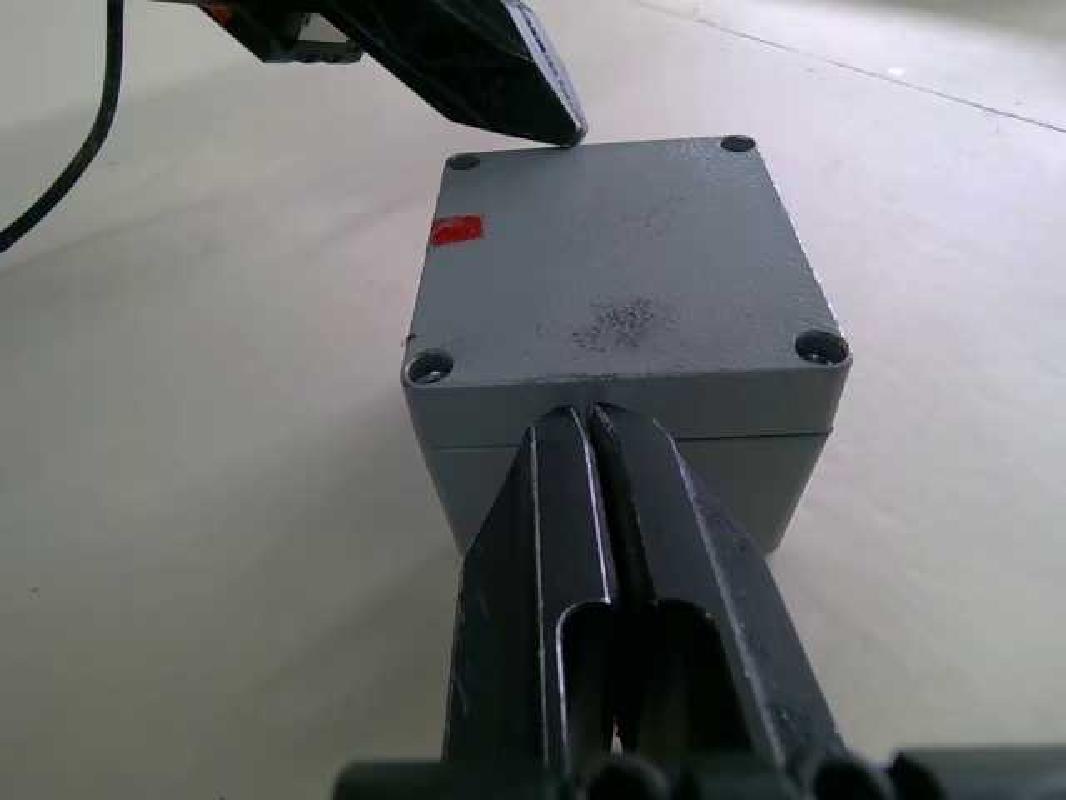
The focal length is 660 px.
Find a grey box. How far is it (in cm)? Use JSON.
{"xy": [635, 275], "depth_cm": 11.3}
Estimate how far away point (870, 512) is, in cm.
14.9
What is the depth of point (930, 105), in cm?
27.1
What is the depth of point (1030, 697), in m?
0.121
